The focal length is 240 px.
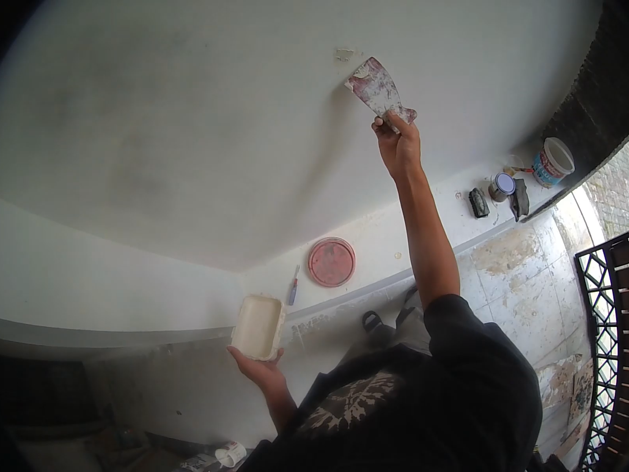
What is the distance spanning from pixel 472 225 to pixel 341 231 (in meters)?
0.550

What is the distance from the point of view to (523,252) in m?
1.147

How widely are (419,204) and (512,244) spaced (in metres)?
1.408

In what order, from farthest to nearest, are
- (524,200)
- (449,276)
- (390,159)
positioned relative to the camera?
(524,200) → (390,159) → (449,276)

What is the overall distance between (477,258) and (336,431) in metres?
1.453

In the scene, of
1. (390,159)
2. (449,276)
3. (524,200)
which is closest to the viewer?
(449,276)

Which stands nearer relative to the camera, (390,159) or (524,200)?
(390,159)

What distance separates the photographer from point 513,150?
0.789 meters

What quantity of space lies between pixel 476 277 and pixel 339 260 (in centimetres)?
97.0

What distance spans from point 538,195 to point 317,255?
3.469ft

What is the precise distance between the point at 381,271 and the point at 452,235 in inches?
12.89

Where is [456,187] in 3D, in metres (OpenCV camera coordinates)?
(0.592, -0.207, 0.876)

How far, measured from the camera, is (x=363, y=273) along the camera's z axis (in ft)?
2.943

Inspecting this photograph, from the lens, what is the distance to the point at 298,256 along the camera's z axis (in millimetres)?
1004

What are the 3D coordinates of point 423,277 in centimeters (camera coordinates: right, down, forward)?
(18.5, 7.0, 37.6)

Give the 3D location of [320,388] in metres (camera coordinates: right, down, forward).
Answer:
(0.009, 0.291, 0.398)

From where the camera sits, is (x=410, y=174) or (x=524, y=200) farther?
(x=524, y=200)

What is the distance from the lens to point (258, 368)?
404 mm

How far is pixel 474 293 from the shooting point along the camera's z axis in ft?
3.942

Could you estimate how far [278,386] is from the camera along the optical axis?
384mm

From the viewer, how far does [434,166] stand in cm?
89.1

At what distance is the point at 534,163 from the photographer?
73.2cm

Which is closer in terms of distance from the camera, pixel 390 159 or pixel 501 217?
pixel 390 159
